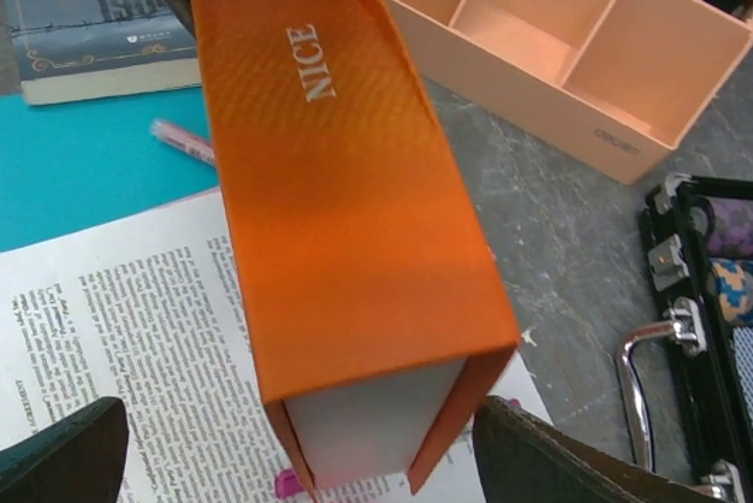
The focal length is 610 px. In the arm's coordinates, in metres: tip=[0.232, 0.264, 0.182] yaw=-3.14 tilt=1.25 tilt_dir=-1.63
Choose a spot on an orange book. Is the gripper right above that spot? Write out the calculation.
Orange book: pixel (385, 336)
Going straight down, the gripper lands at: (299, 408)
Gap right in the image ≈ 0.003 m
Gap up in the image ≈ -0.003 m
Image right, in the arm's axes = (cos(yaw), sin(yaw)) = (cos(-3.14), sin(-3.14)) = (-1.000, -0.002)
Image up, in the arm's axes = (-sin(yaw), cos(yaw)) = (0.002, -1.000)
Move = gap right × image right + gap up × image up = 0.003 × (-1.000, -0.002) + (-0.003) × (0.002, -1.000) = (-0.003, 0.003) m
New position = tip + move = (0.232, 0.264) + (-0.003, 0.003) = (0.229, 0.267) m
Distance to move = √((-0.003)² + 0.003²) = 0.004 m
Lined up (within 0.02 m)? 0.004 < 0.02, so yes
